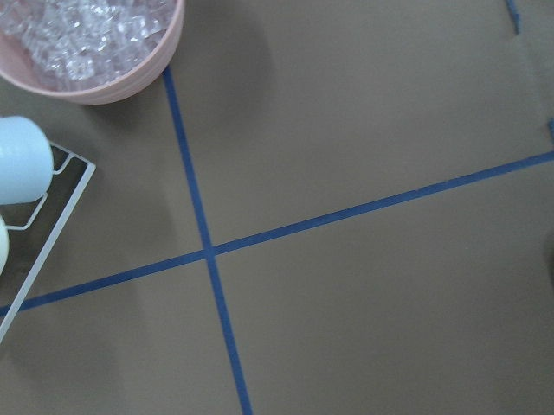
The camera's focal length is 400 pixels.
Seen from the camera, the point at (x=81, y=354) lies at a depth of 0.415 m.
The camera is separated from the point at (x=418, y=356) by 0.413 m.
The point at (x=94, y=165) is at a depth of 0.423 m.
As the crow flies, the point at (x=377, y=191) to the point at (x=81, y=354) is 0.352 m.
